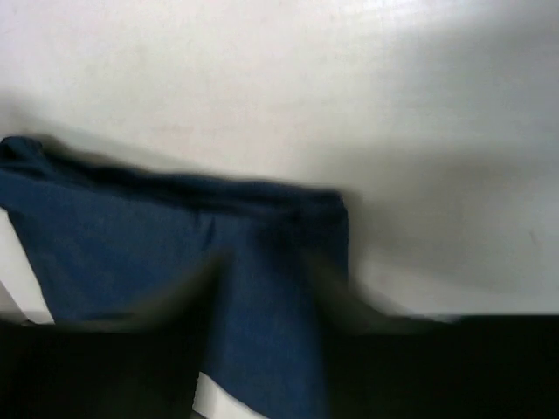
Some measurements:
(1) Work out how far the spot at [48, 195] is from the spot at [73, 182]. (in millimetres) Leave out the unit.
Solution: 28
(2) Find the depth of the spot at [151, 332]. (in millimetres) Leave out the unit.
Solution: 72
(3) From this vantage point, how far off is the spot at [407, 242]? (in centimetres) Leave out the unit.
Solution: 16.3
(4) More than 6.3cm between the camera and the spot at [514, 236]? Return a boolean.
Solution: True
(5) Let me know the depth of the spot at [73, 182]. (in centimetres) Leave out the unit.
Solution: 23.5
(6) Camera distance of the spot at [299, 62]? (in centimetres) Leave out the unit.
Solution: 14.5
